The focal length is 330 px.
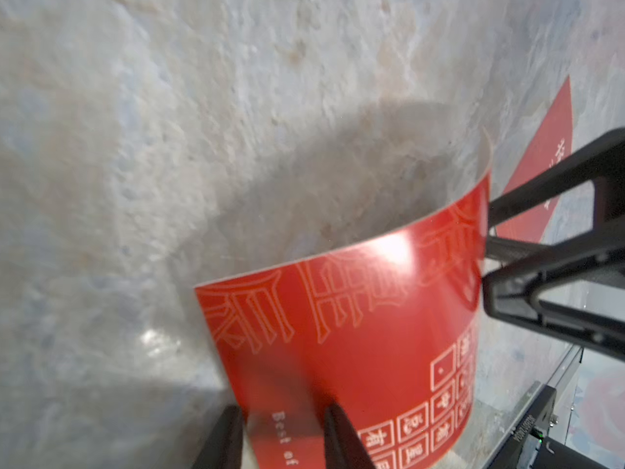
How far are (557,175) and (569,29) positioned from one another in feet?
0.532

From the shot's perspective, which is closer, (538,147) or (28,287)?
(28,287)

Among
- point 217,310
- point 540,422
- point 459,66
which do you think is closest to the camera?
point 217,310

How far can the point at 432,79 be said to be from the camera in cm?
13.8

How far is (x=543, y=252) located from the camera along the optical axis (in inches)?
4.44

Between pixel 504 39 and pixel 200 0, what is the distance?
17.1 centimetres

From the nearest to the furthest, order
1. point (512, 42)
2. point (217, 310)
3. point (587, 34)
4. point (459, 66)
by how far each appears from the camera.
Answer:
point (217, 310) < point (459, 66) < point (512, 42) < point (587, 34)

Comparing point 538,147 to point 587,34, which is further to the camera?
point 587,34

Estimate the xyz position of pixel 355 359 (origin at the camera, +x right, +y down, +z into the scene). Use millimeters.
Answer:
(12, 33, 95)

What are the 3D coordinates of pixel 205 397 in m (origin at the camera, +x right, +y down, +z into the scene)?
(-0.030, 0.042, 0.088)

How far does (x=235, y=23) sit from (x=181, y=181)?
0.038m

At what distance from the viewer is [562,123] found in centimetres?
27.5

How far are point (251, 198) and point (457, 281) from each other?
7.0cm

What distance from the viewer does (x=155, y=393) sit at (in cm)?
7.7

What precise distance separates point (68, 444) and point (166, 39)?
0.273 feet

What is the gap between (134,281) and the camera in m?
0.069

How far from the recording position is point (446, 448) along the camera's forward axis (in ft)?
0.402

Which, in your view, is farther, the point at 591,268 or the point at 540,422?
the point at 540,422

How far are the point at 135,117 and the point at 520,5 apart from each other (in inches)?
8.28

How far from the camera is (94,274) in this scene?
64 mm

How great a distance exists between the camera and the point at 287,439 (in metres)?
0.099

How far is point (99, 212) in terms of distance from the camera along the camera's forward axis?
0.063 m

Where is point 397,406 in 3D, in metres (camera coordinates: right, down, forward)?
(0.026, 0.050, 0.105)
